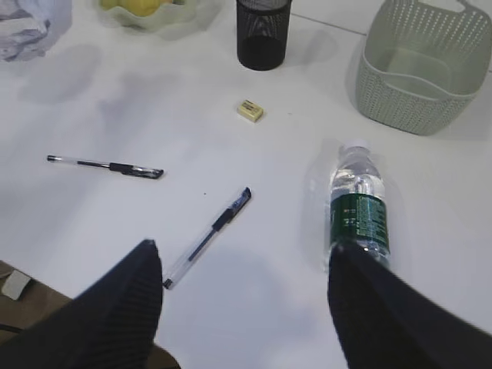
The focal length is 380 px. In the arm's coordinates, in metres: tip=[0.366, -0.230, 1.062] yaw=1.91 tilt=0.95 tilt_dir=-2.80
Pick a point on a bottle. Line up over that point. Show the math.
Bottle: pixel (357, 207)
Spot straight below the gripper: (238, 342)
Error right in the picture ~ 0.125 m
Error up in the picture ~ 0.121 m
Picture right, in the arm's axes = (cos(yaw), sin(yaw)) = (cos(1.91), sin(1.91)) = (-0.333, 0.943)
Picture up, in the arm's axes = (-sin(yaw), cos(yaw)) = (-0.943, -0.333)
Move = error right * picture right + error up * picture up = 0.125 * (-0.333, 0.943) + 0.121 * (-0.943, -0.333) = (-0.156, 0.078) m
New position = tip + move = (0.366, -0.230) + (-0.156, 0.078) = (0.210, -0.152) m
Distance to move = sqrt((-0.156)**2 + 0.078**2) = 0.174 m
Lined up already (within 0.02 m)? 0.174 >= 0.02, so no
